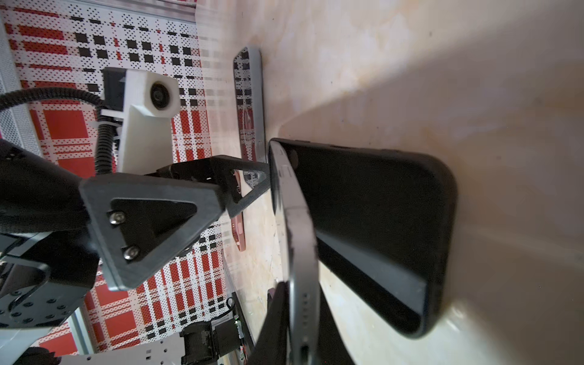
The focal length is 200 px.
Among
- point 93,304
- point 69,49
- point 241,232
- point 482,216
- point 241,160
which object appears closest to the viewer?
point 482,216

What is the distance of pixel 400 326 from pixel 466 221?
0.172 ft

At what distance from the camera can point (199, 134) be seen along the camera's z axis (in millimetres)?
686

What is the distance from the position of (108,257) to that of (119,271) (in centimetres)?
1.0

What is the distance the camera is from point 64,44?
1.670 ft

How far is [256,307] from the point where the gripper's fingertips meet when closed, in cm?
34.2

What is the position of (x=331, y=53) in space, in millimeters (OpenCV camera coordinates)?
(19, -64, 112)

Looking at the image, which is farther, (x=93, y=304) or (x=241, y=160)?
(x=93, y=304)

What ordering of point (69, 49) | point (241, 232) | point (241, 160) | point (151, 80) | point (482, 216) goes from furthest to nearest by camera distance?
1. point (69, 49)
2. point (241, 232)
3. point (241, 160)
4. point (151, 80)
5. point (482, 216)

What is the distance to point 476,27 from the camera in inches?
2.30

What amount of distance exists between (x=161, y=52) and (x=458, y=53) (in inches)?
30.11

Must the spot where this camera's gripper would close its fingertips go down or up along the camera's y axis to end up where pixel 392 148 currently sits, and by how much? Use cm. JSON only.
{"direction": "up", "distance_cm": 6.2}

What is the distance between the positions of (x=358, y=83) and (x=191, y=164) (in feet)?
0.547

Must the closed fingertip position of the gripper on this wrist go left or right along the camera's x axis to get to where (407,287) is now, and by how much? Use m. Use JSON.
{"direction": "right", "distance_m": 0.047}

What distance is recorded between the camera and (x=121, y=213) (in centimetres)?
12.0

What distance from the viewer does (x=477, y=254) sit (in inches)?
2.64

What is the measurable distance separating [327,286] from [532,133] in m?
0.138

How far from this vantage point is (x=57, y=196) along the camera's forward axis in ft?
0.539

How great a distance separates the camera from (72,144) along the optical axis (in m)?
0.545

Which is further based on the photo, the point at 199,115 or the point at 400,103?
the point at 199,115

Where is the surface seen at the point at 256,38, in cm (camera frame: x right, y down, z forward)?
(-4.0, -13.2, 20.7)

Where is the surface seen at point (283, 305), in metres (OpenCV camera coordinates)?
(-0.005, 0.044, 0.075)

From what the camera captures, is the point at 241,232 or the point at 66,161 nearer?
the point at 241,232

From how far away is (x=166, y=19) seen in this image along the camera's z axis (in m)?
0.594

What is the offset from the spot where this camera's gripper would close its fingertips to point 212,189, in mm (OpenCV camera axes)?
(-46, -44, 21)

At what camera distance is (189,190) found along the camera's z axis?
0.384 feet

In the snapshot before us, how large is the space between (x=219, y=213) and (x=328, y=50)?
4.17 inches
